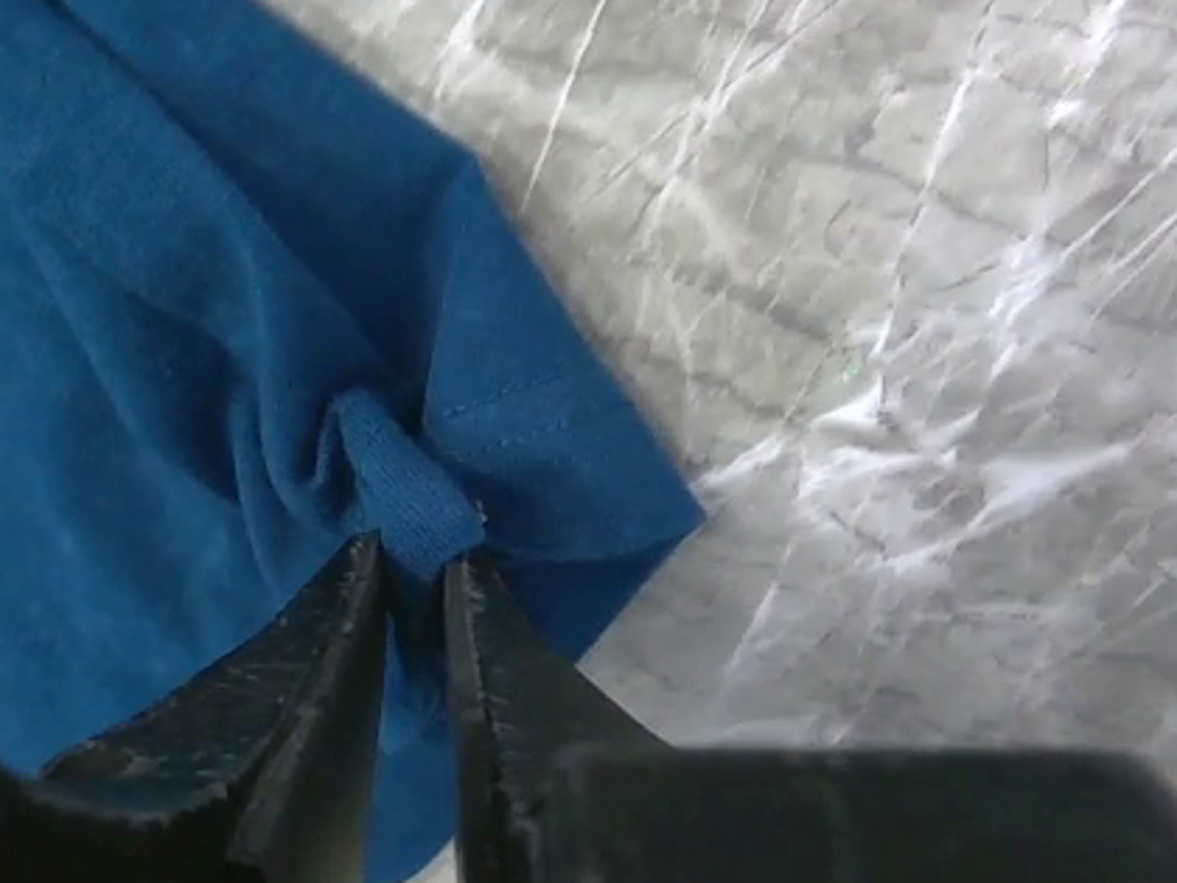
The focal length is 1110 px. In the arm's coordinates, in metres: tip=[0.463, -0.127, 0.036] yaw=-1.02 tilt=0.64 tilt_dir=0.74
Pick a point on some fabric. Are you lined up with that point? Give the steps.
Fabric: at (1, 306)
Where the gripper would land if lowered straight down: (410, 562)
Gap right in the picture ~ -0.067 m
Gap up in the picture ~ 0.031 m
Picture right, in the arm's axes = (cos(yaw), sin(yaw)) = (cos(-1.02), sin(-1.02)) = (0.523, -0.852)
Picture up, in the arm's axes = (-sin(yaw), cos(yaw)) = (0.852, 0.523)
Move = gap right * picture right + gap up * picture up = -0.067 * (0.523, -0.852) + 0.031 * (0.852, 0.523) = (-0.009, 0.073) m
Target = tip + move = (0.463, -0.127) + (-0.009, 0.073) = (0.454, -0.054) m
Length of the move = sqrt((-0.009)**2 + 0.073**2) = 0.074 m
Lined up (within 0.02 m)? 0.074 >= 0.02, so no
